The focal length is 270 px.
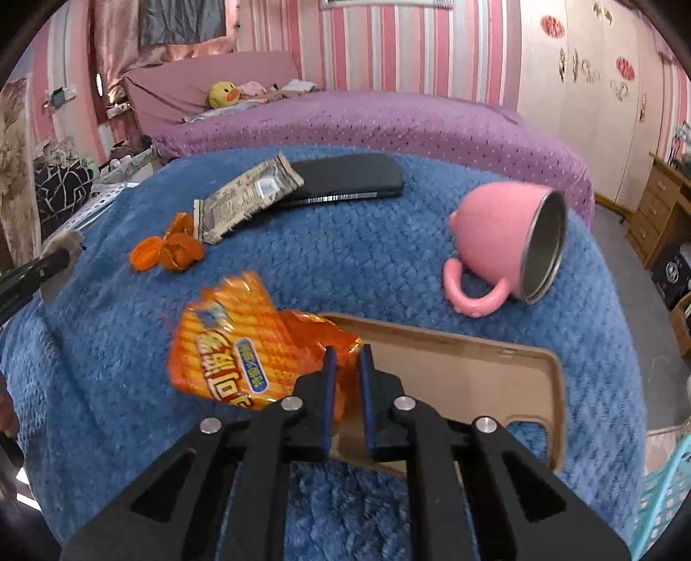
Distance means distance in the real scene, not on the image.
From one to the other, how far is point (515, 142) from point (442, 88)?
200.8 cm

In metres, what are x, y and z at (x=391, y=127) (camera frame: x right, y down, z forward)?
(0.146, -0.501, 0.745)

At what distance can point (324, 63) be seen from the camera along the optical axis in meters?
2.11

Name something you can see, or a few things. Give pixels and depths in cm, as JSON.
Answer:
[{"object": "orange snack wrapper", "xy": [233, 354], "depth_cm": 11.1}, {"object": "tan phone case", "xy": [475, 380], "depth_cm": 11.7}, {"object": "black smartphone", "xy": [346, 181], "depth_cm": 25.7}]

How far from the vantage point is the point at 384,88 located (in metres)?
2.15

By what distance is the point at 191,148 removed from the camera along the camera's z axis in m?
1.03

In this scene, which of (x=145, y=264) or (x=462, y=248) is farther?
(x=145, y=264)

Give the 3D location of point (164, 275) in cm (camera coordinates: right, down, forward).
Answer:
(-16.0, -0.7, 19.5)

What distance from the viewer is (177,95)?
1154mm

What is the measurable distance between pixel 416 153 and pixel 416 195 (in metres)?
0.62

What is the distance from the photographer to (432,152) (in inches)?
29.01

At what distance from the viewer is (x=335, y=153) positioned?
12.40 inches

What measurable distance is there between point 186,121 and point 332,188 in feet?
5.71

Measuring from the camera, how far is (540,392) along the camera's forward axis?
10.4cm

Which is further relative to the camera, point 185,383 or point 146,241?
point 146,241

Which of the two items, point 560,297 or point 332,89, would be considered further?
point 332,89

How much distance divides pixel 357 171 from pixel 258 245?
0.437 ft

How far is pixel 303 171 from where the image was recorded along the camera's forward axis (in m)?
0.28
